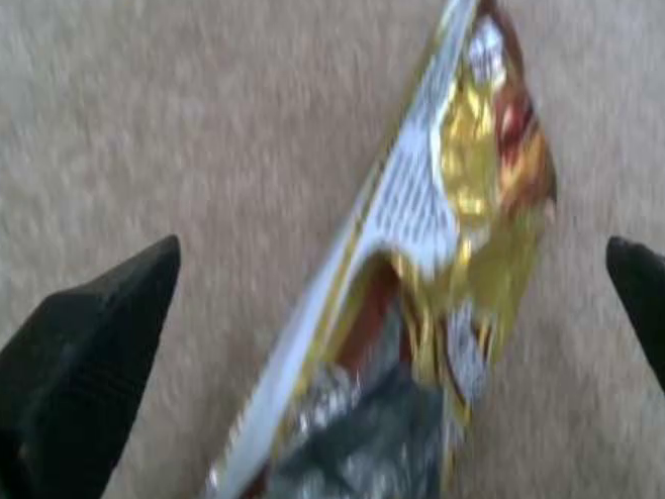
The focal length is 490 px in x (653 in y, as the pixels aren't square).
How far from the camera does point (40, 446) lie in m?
0.07

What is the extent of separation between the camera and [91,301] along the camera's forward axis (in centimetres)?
9.2

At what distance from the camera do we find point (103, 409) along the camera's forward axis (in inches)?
3.52

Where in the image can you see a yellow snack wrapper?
(433, 282)

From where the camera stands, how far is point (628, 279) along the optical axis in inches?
4.33

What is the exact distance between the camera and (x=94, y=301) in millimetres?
92

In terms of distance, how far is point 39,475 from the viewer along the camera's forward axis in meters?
0.07
